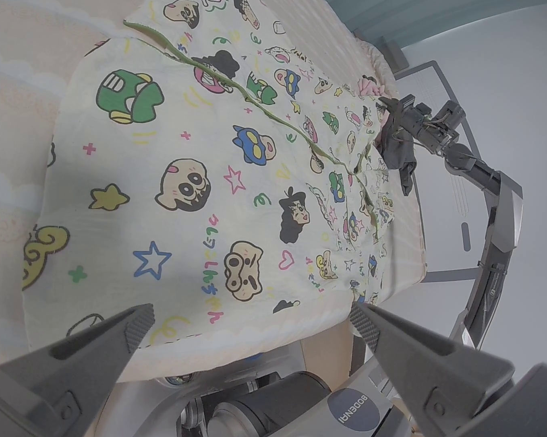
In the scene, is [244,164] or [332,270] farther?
[332,270]

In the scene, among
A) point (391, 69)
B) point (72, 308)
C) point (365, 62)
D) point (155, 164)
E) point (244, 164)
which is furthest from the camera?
point (391, 69)

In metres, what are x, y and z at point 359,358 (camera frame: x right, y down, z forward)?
(0.611, 0.973, 1.270)

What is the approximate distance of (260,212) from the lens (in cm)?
19.2

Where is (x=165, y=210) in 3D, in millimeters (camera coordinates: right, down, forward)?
(-70, -5, 126)

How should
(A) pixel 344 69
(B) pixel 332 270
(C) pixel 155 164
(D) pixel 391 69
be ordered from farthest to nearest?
(D) pixel 391 69 → (A) pixel 344 69 → (B) pixel 332 270 → (C) pixel 155 164

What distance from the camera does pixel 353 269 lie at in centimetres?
32.6

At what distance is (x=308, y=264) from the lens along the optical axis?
237mm

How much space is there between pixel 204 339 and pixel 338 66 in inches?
27.67

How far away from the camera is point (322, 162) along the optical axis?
0.969 feet

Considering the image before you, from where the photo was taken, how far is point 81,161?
9.0 centimetres

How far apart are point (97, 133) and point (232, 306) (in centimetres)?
15.5

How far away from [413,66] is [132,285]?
2093 mm

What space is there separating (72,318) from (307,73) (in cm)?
43.5

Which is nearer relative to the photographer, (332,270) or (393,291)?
(332,270)

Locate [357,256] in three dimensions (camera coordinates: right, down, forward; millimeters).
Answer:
(141, 64, 340)

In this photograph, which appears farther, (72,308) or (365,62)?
(365,62)

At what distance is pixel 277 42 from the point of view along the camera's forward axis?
268mm

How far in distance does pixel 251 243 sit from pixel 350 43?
1151 millimetres

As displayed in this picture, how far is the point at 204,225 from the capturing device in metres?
0.147

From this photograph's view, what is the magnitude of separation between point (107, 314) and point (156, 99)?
0.150 metres

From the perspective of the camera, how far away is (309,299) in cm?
22.3

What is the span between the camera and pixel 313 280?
24.0 centimetres
